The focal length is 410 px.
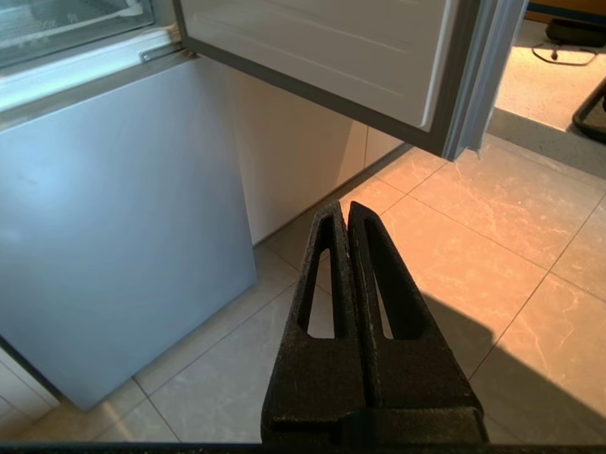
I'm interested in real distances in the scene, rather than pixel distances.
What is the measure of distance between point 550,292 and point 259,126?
1.08 meters

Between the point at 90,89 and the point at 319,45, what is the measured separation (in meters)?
0.45

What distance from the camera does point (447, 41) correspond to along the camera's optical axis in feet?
1.42

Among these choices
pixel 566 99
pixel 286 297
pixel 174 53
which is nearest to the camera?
pixel 566 99

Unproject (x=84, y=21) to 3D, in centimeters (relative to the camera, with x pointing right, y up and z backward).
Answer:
(-39.5, 37.2, -74.8)

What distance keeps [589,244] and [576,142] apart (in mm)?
1235

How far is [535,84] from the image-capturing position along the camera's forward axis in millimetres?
590

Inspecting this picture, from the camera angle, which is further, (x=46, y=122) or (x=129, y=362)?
(x=129, y=362)

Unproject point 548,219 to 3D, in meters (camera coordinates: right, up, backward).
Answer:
(0.953, 0.030, -1.577)

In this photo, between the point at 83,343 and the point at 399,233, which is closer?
the point at 83,343

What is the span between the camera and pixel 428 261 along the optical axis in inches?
57.25

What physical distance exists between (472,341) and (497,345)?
7.5 cm

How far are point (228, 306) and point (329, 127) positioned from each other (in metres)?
0.68

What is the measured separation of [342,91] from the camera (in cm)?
57.7

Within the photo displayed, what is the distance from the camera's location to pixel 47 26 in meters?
0.71

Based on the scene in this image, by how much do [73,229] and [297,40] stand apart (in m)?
0.58

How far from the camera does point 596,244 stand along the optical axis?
1.48m

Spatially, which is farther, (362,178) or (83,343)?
(362,178)

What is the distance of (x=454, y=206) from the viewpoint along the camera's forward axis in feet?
5.40

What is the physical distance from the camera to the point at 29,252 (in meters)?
0.79

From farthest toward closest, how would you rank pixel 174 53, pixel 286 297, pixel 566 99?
pixel 286 297 > pixel 174 53 > pixel 566 99

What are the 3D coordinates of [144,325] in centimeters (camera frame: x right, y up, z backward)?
(-42.4, -26.0, -110.9)

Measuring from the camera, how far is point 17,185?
71.6 centimetres
